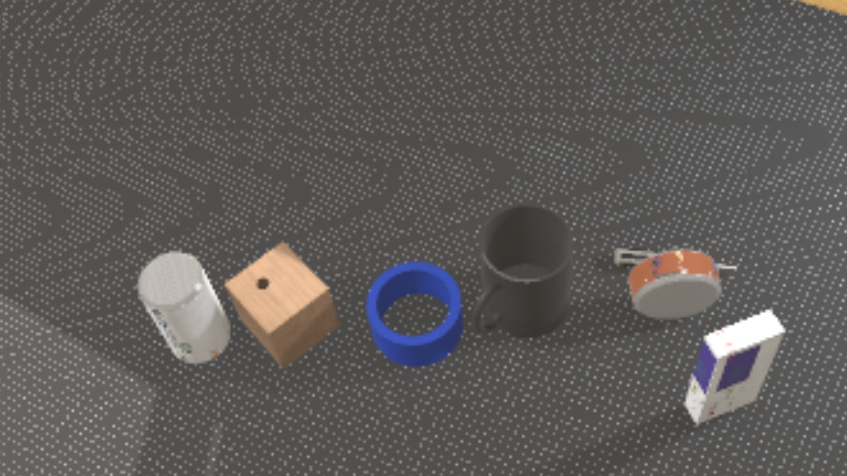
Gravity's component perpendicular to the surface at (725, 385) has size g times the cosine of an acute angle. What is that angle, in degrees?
about 90 degrees
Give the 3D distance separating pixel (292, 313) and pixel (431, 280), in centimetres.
about 15.2cm
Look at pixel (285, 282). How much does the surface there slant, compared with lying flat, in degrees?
about 0 degrees
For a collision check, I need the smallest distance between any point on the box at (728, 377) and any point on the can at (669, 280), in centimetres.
about 7.3cm
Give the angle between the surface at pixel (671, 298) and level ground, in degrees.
about 90 degrees
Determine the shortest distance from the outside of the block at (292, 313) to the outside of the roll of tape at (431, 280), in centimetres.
about 3.4cm
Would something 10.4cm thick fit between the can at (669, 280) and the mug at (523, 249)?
no
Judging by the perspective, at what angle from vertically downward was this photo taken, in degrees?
about 33 degrees
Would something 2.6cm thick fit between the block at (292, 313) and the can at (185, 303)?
no
